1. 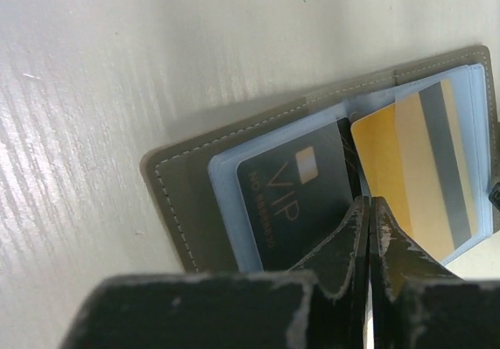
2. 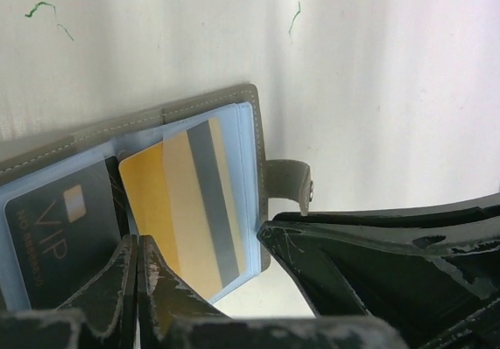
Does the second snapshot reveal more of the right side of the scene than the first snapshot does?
yes
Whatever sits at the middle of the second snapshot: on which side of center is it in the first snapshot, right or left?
right
